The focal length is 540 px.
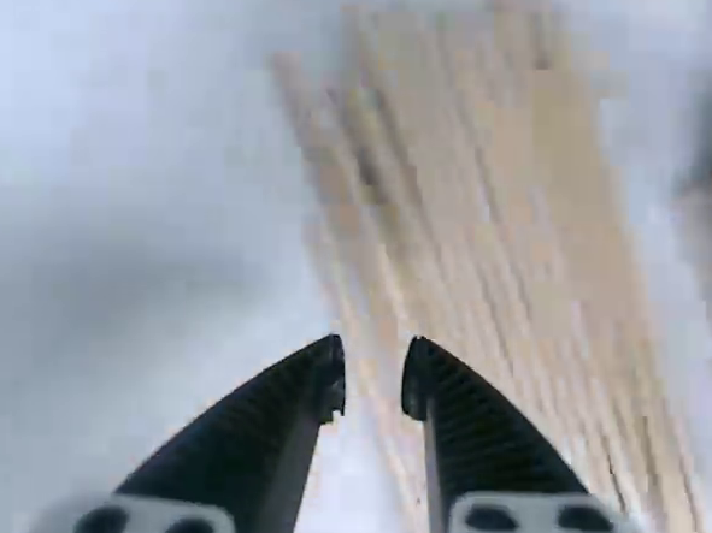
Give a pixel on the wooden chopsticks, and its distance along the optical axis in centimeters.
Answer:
[457, 214], 18.4 centimeters

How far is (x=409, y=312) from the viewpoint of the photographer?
0.182m

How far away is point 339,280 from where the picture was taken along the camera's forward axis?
179mm

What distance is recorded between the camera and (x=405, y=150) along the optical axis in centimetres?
18.2

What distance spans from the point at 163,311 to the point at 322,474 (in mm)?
73

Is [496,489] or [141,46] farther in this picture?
[141,46]

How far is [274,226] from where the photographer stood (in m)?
0.177

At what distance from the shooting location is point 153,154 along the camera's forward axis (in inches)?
6.81

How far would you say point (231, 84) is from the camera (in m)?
0.176

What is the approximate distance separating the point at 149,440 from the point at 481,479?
0.403 feet

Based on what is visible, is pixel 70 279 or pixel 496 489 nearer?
pixel 496 489

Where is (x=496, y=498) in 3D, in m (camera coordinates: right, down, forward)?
(0.021, 0.034, 0.080)

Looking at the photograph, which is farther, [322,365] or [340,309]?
[340,309]

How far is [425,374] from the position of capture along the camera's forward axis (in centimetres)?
12.0

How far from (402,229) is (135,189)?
8.6 centimetres

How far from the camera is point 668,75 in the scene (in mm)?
195

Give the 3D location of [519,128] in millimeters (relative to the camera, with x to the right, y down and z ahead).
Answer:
(57, -48, 187)

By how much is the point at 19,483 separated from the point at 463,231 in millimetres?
161
